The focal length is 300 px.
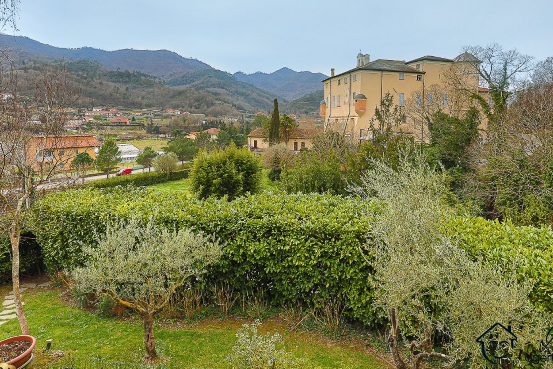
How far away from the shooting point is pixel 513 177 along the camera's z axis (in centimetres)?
1014

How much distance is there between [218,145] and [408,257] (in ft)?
111

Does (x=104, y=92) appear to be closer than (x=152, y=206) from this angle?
No

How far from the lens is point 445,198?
26.1ft

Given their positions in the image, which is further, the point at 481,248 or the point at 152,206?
the point at 152,206

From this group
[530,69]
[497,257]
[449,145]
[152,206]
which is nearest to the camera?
[497,257]

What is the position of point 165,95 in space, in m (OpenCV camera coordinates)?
(-22.73, -18.53, 64.24)

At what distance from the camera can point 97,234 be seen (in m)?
6.30

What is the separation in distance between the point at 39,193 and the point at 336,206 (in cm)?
673

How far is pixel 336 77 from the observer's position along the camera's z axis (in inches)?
1355

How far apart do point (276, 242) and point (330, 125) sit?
2088 cm

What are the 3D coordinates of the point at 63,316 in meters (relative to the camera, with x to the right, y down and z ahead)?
(-3.88, 2.41, 6.09)

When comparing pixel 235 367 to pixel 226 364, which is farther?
pixel 226 364

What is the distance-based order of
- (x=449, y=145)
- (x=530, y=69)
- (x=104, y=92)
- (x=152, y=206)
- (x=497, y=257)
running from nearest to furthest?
(x=497, y=257), (x=152, y=206), (x=449, y=145), (x=530, y=69), (x=104, y=92)

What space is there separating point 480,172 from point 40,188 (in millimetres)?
15376

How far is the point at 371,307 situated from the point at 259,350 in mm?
2031

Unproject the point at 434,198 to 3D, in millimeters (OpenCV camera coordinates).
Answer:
(2355, 199, 4337)

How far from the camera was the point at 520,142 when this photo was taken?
35.1 ft

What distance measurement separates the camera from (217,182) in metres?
13.1

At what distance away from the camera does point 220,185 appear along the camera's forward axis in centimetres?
1324

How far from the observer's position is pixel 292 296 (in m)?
5.40

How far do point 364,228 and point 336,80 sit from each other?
33433 millimetres

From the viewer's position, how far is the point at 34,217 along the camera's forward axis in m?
7.60
